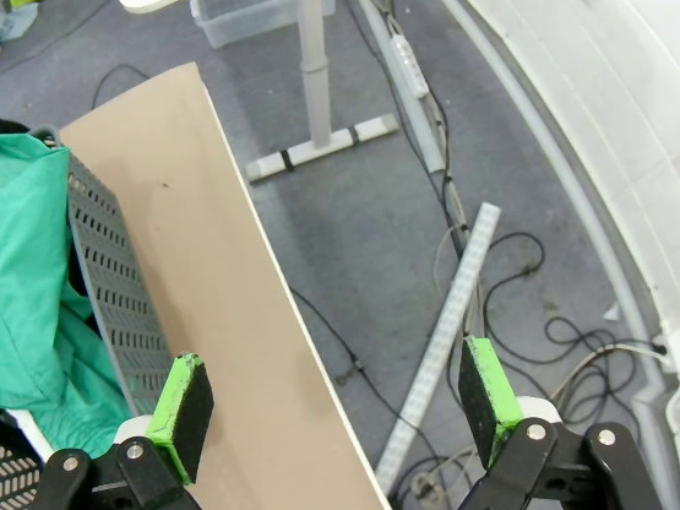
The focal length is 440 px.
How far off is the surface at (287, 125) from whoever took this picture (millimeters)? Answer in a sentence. The surface at (287, 125) appears at a camera distance of 1420 millimeters.
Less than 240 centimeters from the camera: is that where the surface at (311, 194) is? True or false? true
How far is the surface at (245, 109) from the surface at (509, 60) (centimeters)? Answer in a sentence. From the surface at (245, 109) to the surface at (509, 60) it is 95.5 centimeters.
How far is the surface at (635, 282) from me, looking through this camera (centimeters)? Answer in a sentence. Relative to the camera, the surface at (635, 282) sits at a depth of 122.2 centimeters.
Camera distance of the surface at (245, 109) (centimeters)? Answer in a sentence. The camera sees the surface at (245, 109) at a depth of 143.7 centimeters.
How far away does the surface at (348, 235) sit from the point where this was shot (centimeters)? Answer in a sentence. The surface at (348, 235) has a depth from the camera of 133.8 centimeters.
